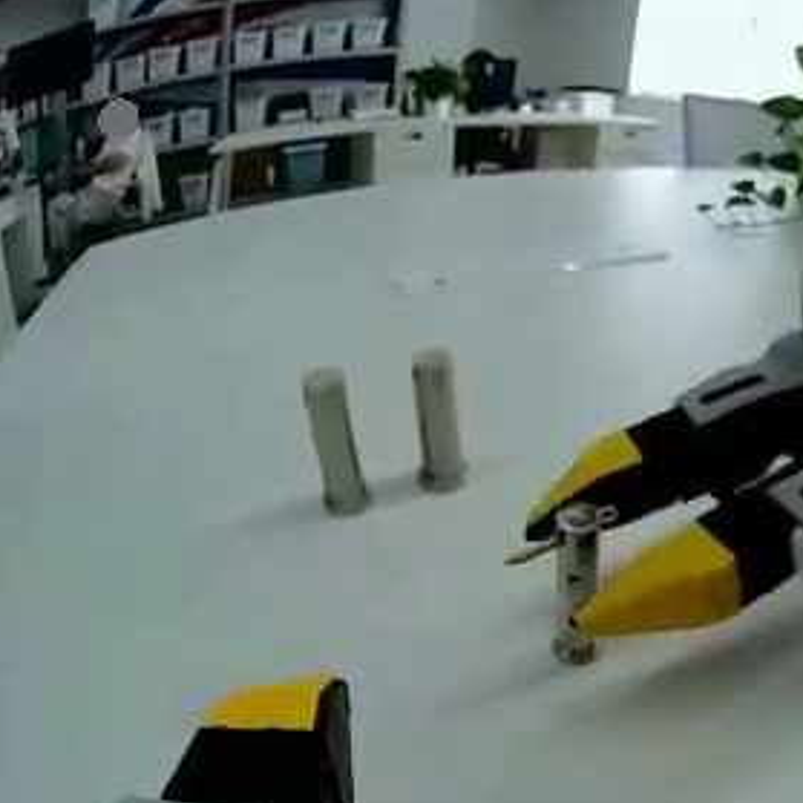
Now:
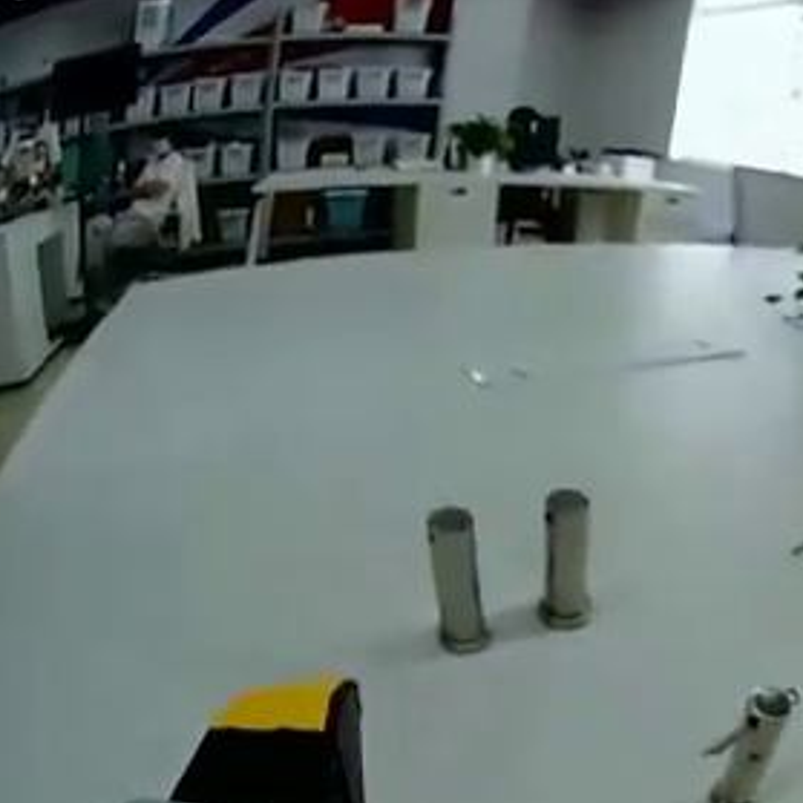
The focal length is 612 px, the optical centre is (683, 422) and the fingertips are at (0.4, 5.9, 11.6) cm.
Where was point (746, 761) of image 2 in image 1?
[567, 585]
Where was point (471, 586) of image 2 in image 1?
[349, 450]
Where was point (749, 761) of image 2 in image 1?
[569, 584]
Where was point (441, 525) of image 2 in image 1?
[315, 391]
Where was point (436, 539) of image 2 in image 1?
[311, 406]
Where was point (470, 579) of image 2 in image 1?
[347, 444]
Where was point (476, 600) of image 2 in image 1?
[354, 463]
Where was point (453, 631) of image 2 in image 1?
[336, 496]
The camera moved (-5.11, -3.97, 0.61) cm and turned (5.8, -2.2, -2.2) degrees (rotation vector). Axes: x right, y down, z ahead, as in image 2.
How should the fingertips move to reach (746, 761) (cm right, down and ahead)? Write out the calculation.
Match in image 1: (567, 585)
Lens distortion: too large to triangulate
Estimated depth ≈ 17.5 cm
Right of the camera ≈ 2.0 cm
Down from the camera ≈ 10.9 cm
From the fingertips = (right, down, depth) − fingertips = (2.0, 10.9, 17.5) − (0.4, 5.9, 11.6) = (1.6, 5.0, 5.9) cm
Between the fingers? no
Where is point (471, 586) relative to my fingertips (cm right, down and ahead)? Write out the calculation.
Match in image 1: (349, 450)
Lens distortion: too large to triangulate
Estimated depth ≈ 23.7 cm
Right of the camera ≈ -8.8 cm
Down from the camera ≈ 6.8 cm
From the fingertips = (right, down, depth) − fingertips = (-8.8, 6.8, 23.7) − (0.4, 5.9, 11.6) = (-9.2, 0.9, 12.1) cm
Between the fingers? no
